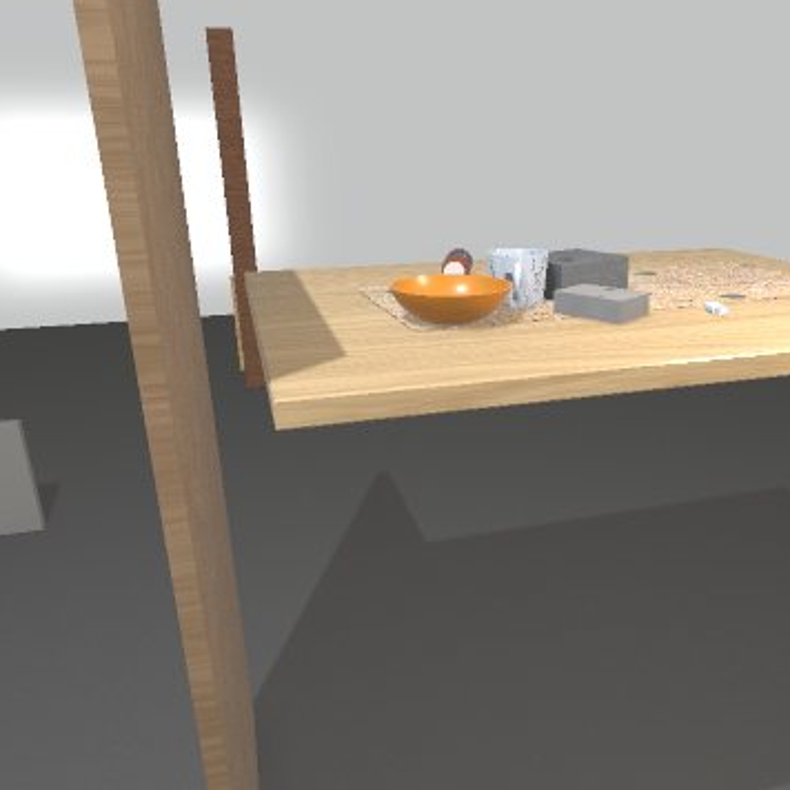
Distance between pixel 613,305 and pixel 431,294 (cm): 22.6 centimeters
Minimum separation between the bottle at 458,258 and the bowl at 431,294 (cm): 13.0 centimeters
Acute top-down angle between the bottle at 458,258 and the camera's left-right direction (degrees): 81°
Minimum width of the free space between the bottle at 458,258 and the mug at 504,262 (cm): 8.7 centimeters
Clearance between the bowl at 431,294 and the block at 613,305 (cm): 5.8 centimeters
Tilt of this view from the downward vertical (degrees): 72°
